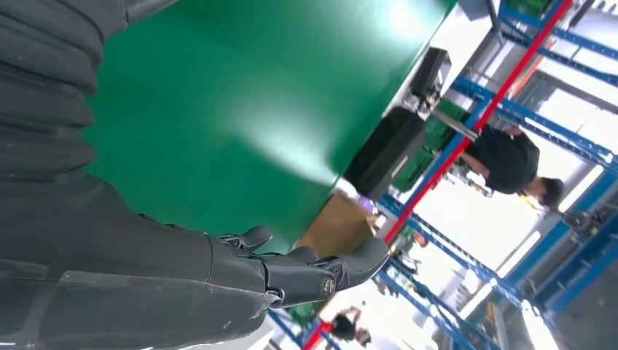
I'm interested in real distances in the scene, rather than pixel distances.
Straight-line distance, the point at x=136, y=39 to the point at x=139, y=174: 0.148 m.
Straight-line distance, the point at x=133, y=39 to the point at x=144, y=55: 0.016 m.
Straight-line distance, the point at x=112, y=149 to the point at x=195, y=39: 0.132 m.
